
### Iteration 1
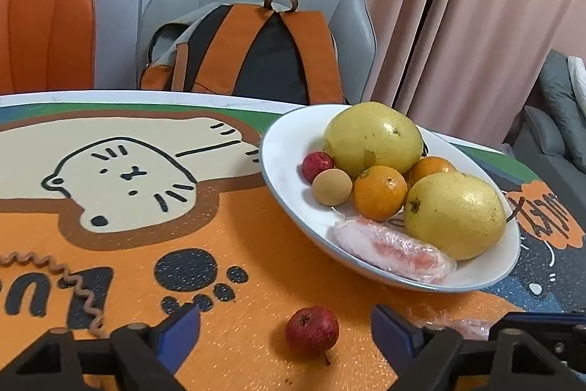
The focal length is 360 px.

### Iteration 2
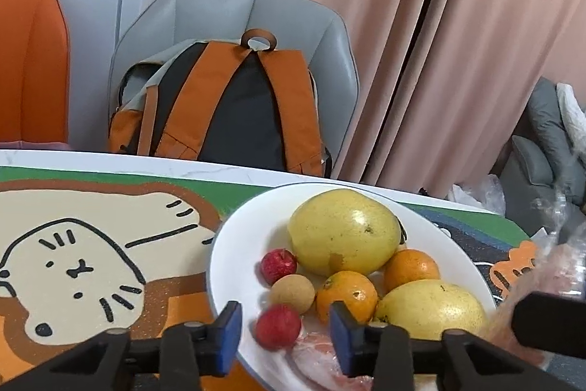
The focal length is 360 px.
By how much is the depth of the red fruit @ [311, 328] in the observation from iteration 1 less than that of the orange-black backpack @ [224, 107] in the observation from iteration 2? 37.3 centimeters
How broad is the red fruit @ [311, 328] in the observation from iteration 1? 2.7 centimeters
